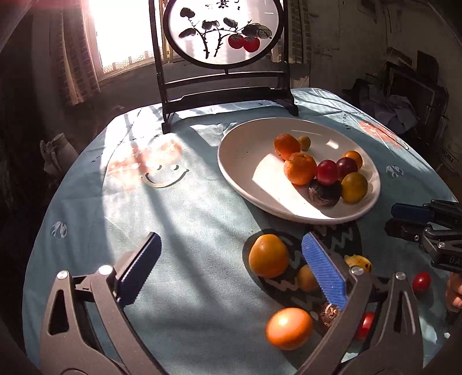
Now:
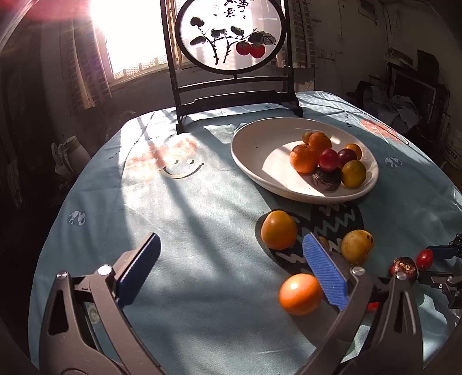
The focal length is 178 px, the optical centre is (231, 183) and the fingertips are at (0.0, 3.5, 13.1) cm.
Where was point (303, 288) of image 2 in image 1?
[293, 326]
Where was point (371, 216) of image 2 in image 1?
[370, 235]
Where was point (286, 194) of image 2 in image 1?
[278, 212]
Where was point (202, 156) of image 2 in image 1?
[188, 161]
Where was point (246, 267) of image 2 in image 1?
[232, 295]
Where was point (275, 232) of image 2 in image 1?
[265, 261]
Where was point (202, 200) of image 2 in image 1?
[186, 215]
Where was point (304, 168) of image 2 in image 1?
[299, 180]
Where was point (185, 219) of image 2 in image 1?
[166, 238]
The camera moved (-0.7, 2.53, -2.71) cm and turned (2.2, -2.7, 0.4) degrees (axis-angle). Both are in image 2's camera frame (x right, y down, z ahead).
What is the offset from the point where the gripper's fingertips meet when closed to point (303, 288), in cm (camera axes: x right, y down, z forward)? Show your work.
Match in image 1: (293, 326)
Lens distortion: too large to triangulate
Depth by eye ≈ 11.2 cm
Right of the camera ≈ 5.7 cm
Down from the camera ≈ 8.2 cm
Offset = (right, down, depth) − fingertips = (5.7, 8.2, 11.2) − (0.0, 3.5, 13.1) = (5.7, 4.7, -1.9) cm
If I closed now, would that point be between the fingertips? no
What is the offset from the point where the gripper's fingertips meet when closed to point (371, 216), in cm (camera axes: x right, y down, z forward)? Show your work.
Match in image 1: (370, 235)
Lens distortion: too large to triangulate
Depth by eye ≈ 18.4 cm
Right of the camera ≈ 19.2 cm
Down from the camera ≈ 4.6 cm
Offset = (right, down, depth) − fingertips = (19.2, 4.6, 18.4) − (0.0, 3.5, 13.1) = (19.2, 1.1, 5.3) cm
If I closed now, would that point be between the fingertips? no
